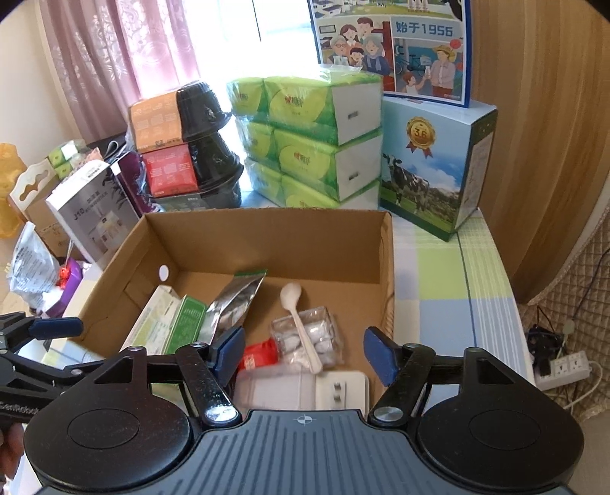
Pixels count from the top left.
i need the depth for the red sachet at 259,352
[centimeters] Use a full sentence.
Along the camera's viewing axis, the red sachet at 259,352 is 32 cm out.
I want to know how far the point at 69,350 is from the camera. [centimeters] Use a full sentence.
The point at 69,350 is at a depth of 37 cm.
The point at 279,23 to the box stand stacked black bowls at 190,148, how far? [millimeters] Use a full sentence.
distance from the point at 279,23 to the box stand stacked black bowls at 190,148 is roughly 1212 mm
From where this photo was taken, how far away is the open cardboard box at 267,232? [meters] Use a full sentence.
The z-distance from the camera to the open cardboard box at 267,232 is 0.35 m.
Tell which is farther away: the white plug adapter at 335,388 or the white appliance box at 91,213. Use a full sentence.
Between the white appliance box at 91,213 and the white plug adapter at 335,388, the one that lies farther from the camera is the white appliance box.
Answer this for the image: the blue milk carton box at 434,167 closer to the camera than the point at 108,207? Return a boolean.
True
